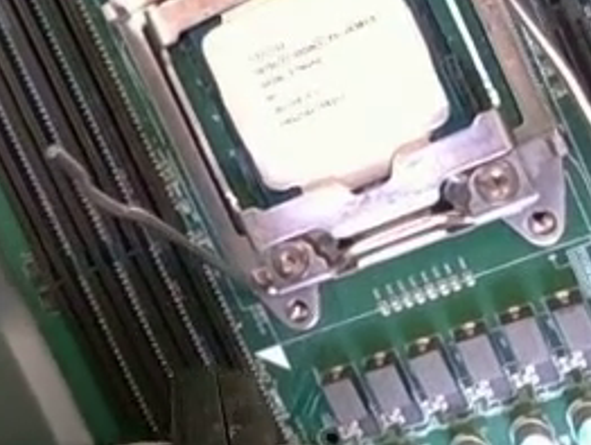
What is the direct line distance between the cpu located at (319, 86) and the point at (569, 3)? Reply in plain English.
The Euclidean distance from the cpu located at (319, 86) to the point at (569, 3) measures 2.0 inches.
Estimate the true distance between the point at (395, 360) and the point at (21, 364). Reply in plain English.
The vector from the point at (395, 360) to the point at (21, 364) has a length of 3.5 inches.
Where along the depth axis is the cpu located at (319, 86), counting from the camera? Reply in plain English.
Judging by eye, the cpu located at (319, 86) is 7.4 inches from the camera.
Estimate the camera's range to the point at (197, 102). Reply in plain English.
The point at (197, 102) sits 7.7 inches from the camera.
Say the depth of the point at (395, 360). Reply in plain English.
The point at (395, 360) has a depth from the camera of 8.2 inches.
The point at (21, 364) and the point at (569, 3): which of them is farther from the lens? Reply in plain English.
Of the two, the point at (21, 364) and the point at (569, 3), the farther is the point at (21, 364).
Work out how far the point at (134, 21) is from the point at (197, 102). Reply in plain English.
The distance from the point at (134, 21) to the point at (197, 102) is 0.9 inches.
